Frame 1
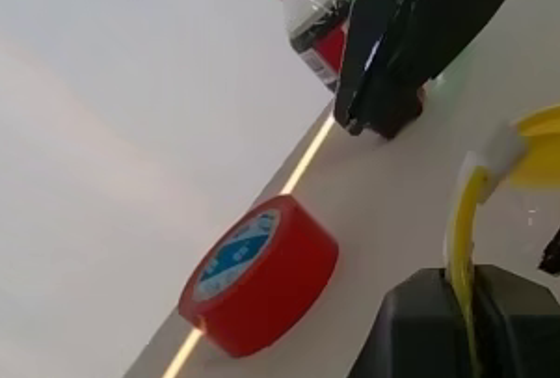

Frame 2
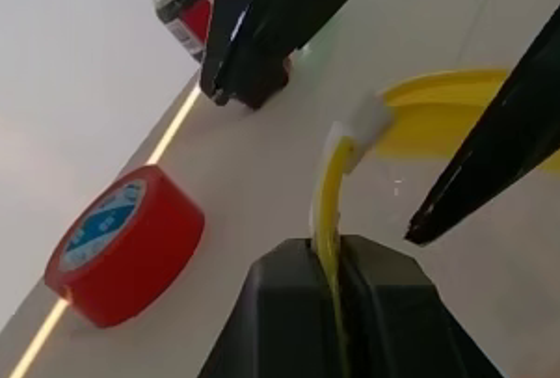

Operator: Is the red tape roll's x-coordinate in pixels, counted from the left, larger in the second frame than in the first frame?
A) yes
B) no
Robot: B) no
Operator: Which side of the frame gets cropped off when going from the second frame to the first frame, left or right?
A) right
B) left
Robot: A) right
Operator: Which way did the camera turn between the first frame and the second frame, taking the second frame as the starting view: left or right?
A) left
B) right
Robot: A) left
